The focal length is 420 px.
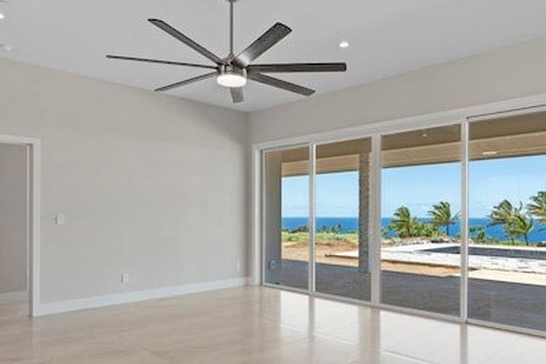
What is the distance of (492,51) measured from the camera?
4654mm

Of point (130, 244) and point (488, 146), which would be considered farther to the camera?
point (130, 244)

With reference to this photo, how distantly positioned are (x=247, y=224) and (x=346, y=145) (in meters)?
2.44

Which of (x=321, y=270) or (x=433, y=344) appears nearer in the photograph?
(x=433, y=344)

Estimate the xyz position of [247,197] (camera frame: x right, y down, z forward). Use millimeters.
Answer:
(-444, 304, 7739)

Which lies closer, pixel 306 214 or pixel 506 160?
pixel 506 160

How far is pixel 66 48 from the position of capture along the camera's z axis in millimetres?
5072

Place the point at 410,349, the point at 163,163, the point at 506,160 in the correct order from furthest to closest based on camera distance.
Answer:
the point at 163,163 > the point at 506,160 > the point at 410,349

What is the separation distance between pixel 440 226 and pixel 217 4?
11.8 ft

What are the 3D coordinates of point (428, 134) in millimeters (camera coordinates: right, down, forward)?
(2035, -615, 5389)

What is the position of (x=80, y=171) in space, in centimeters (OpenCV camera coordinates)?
(-259, -12, 594)

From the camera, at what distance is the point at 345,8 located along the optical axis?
12.8 ft

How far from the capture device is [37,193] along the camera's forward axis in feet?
18.4

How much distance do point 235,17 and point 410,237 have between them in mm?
3446

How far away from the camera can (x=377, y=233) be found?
18.9 ft

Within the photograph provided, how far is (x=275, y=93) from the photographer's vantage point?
6.48 metres

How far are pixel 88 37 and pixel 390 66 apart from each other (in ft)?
11.4

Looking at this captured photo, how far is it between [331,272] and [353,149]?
6.56ft

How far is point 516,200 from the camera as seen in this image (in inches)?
177

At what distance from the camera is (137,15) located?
4179mm

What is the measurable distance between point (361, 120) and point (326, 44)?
5.24ft

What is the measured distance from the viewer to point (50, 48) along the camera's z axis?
5074 mm

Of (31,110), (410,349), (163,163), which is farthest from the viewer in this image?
(163,163)
